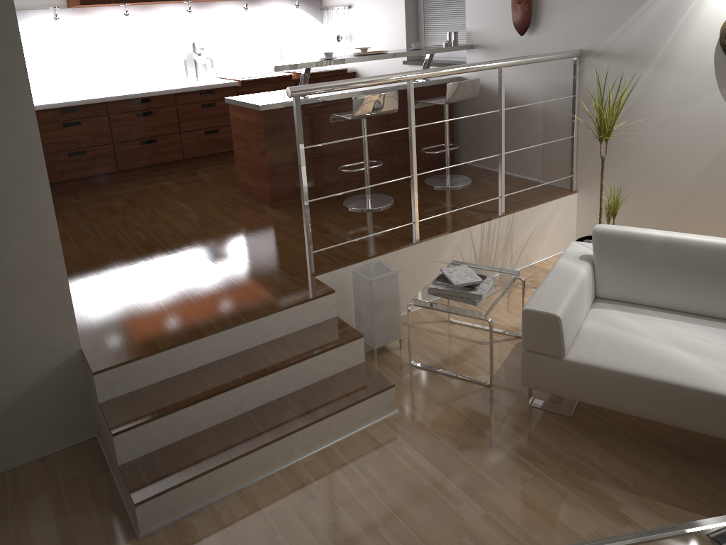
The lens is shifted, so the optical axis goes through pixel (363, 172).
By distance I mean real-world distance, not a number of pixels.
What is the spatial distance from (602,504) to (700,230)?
2.19 metres

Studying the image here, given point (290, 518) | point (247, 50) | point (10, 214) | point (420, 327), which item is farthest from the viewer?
point (247, 50)

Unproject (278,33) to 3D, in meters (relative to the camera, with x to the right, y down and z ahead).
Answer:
(-0.95, -1.56, 6.97)

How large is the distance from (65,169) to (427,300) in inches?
147

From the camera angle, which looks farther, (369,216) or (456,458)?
(369,216)

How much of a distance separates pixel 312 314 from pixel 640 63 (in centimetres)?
267

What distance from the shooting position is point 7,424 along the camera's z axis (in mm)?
2707

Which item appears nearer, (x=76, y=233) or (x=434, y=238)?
(x=434, y=238)

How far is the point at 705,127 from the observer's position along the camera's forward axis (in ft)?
12.4

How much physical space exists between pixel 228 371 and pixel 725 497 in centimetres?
208

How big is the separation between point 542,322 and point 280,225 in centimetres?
215

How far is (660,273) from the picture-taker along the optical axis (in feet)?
9.70

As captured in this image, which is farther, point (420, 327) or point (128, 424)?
point (420, 327)

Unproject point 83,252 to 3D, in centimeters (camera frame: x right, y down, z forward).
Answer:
(-181, 52, 402)

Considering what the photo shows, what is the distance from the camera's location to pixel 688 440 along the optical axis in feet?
8.74

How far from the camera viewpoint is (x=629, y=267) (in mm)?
3028

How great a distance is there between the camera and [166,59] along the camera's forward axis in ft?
20.8

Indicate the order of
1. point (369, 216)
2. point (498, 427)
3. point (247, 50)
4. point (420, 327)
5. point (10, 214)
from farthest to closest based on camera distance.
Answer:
1. point (247, 50)
2. point (369, 216)
3. point (420, 327)
4. point (498, 427)
5. point (10, 214)

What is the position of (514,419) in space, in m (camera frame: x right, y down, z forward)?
(0.70, 1.13, 2.87)

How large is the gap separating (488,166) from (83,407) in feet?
12.0

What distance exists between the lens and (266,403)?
2.84 meters

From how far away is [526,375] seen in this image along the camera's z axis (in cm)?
276

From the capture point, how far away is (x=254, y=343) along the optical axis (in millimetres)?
3044
